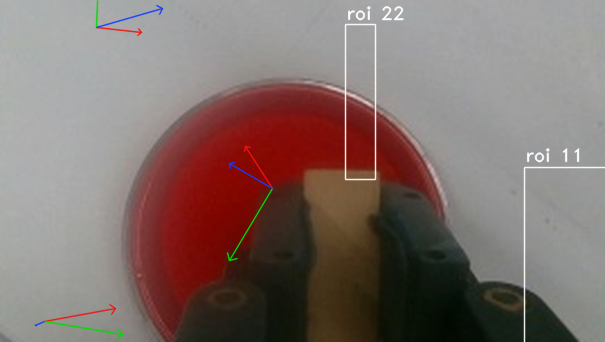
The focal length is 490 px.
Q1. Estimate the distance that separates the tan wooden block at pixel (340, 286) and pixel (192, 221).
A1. 4.4 centimeters.

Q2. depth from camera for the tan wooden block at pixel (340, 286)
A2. 9.1 centimeters.

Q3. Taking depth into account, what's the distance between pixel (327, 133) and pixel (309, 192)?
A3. 3.4 centimeters.

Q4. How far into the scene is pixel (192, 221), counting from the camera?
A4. 11.8 centimeters.

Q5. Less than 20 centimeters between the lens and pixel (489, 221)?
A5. Yep.

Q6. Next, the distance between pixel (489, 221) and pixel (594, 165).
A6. 3.7 centimeters.

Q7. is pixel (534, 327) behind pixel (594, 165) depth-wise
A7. Nope.

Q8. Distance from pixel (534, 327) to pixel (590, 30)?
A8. 12.2 centimeters.

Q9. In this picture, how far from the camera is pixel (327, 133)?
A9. 12.4 centimeters.

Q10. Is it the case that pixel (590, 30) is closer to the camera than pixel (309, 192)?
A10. Nope.

